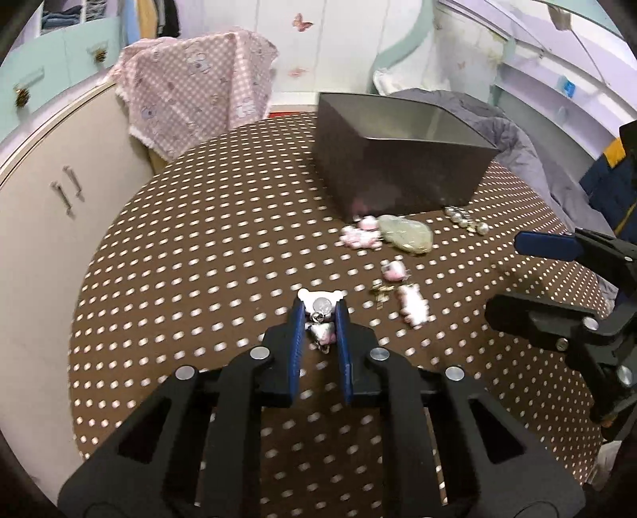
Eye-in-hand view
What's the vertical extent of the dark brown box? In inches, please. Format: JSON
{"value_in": 2.6}
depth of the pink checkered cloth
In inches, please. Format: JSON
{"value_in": 25.9}
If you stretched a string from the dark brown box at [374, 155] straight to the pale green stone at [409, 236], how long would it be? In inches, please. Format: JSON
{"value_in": 2.5}
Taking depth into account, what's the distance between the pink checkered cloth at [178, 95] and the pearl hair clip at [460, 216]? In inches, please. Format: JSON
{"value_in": 37.1}
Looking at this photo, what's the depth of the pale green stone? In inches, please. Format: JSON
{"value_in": 6.4}
